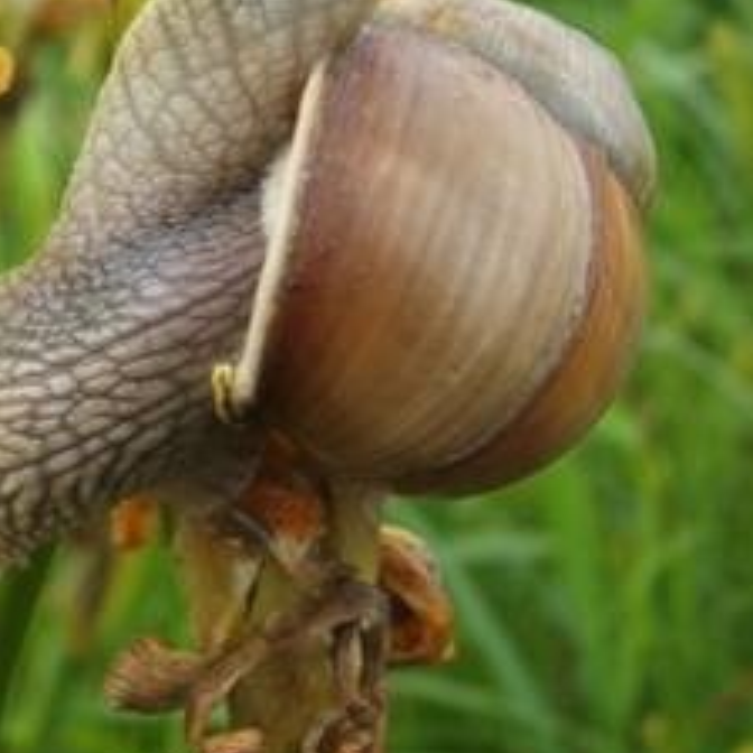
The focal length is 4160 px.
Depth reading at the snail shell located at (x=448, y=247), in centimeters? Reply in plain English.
Looks like 31.3 centimeters.

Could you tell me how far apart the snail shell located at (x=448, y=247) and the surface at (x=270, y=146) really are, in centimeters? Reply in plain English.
I get 1.9 centimeters.

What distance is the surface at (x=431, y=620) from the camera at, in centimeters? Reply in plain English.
Estimated at 34.5 centimeters.

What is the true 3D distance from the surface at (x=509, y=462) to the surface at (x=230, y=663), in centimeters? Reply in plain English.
2.8 centimeters or so.

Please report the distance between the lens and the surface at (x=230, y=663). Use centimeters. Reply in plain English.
About 32.9 centimeters.

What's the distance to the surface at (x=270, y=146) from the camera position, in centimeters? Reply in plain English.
32.5 centimeters, roughly.

